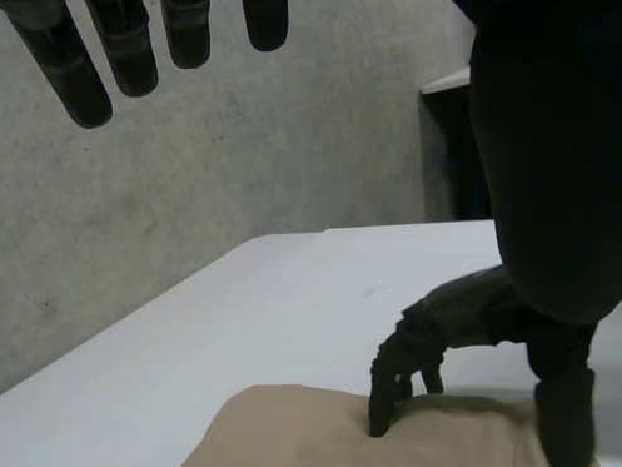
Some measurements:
I want to know how far the surface at (368, 391) is from the camera.
A) 113 millimetres
B) 423 millimetres
C) 219 millimetres
-> B)
depth of the surface at (283, 180)
A) 9391 millimetres
B) 2248 millimetres
C) 4595 millimetres
D) 1100 millimetres
-> D)
From this vantage point, how far off is the surface at (143, 113)?
A) 1622 millimetres
B) 806 millimetres
-> B)
Determine whether the surface at (103, 395) is positioned farther from the camera than the surface at (354, 208).
A) Yes
B) No
-> B)
